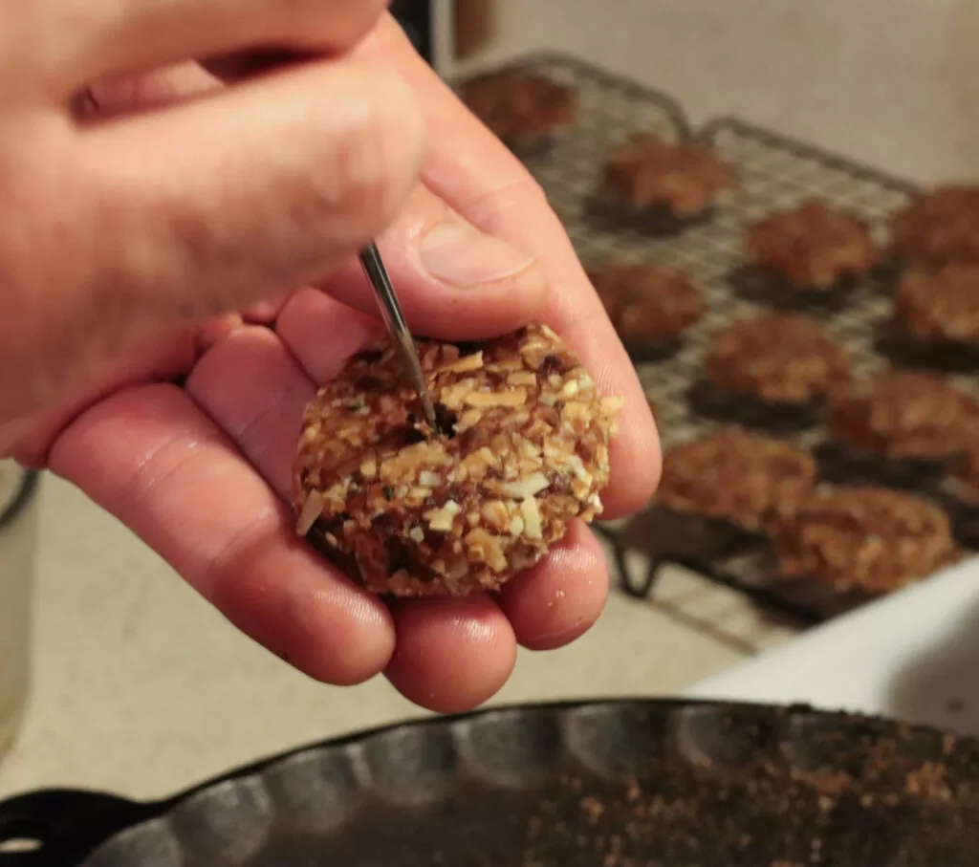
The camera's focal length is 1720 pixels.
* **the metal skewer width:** 0.3 cm
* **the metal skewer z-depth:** 25.0 cm
